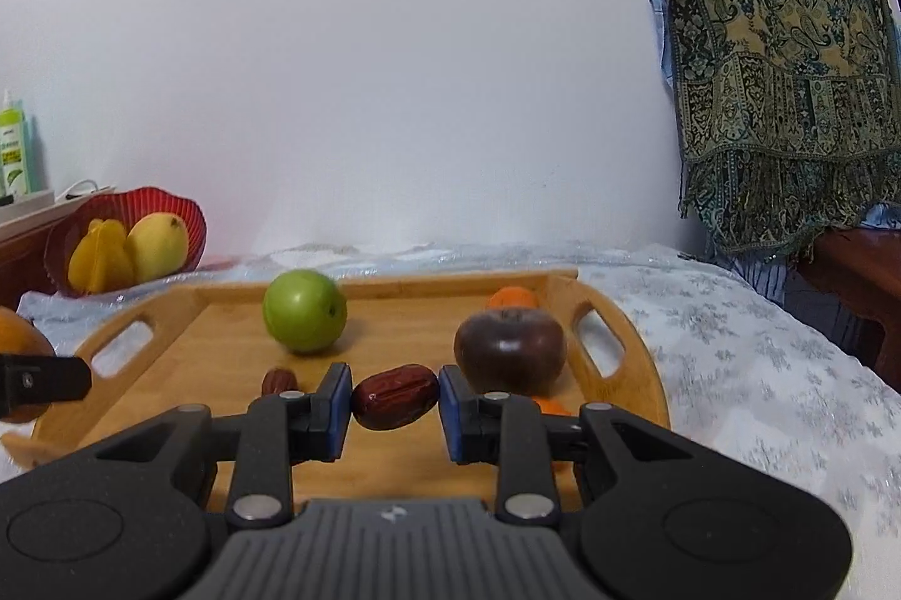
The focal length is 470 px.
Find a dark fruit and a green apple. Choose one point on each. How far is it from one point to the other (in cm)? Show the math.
Dark fruit: at (506, 349), depth ≈ 24.1 cm
Green apple: at (305, 312), depth ≈ 30.1 cm
Offset across the image ≈ 11.9 cm
Depth offset = 30.1 − 24.1 = 6.0 cm
Distance = √(offset across the image² + depth offset²) = √(11.9² + 6.0²) = 13.3 cm
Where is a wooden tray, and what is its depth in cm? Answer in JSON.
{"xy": [211, 352], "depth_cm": 33.4}
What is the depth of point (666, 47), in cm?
57.5
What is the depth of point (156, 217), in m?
0.475
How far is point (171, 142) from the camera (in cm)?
69.1
